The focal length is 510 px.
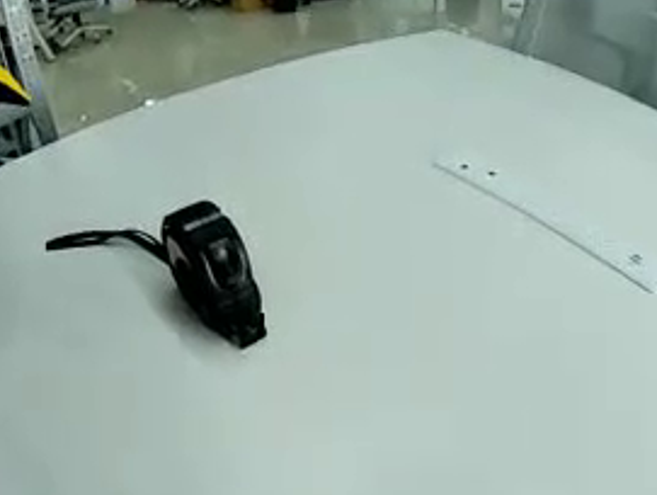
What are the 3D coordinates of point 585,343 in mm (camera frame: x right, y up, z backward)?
(216, -72, -386)

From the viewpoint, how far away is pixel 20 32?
37.18 inches

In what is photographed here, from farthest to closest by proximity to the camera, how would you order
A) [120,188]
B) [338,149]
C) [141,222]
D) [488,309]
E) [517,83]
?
[517,83] > [338,149] > [120,188] > [141,222] > [488,309]

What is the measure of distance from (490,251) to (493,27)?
4.19 meters

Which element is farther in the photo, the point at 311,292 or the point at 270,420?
the point at 311,292

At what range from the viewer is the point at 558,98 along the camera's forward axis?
0.82 meters

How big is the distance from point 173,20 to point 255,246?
14.799 ft

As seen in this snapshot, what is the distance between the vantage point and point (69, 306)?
41.1 cm

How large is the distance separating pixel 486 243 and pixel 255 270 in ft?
0.72

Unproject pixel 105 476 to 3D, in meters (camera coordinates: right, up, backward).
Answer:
(-0.140, -0.147, -0.285)

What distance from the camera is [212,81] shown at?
2.94 meters

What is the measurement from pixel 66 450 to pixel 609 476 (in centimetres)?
37.6

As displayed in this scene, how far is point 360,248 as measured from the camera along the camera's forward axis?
47.3 cm

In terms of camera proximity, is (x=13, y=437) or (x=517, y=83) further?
(x=517, y=83)

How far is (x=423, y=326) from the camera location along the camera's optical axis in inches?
15.67

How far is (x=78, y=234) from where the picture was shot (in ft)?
1.60

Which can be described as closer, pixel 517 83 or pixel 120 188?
pixel 120 188

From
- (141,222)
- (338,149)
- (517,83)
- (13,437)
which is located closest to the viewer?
(13,437)

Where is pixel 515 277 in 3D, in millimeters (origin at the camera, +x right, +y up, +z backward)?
(170, -24, -446)

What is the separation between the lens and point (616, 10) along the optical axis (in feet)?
2.95

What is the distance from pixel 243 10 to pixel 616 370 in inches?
183.50

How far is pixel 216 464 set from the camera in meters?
0.30

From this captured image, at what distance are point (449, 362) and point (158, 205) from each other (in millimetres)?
346
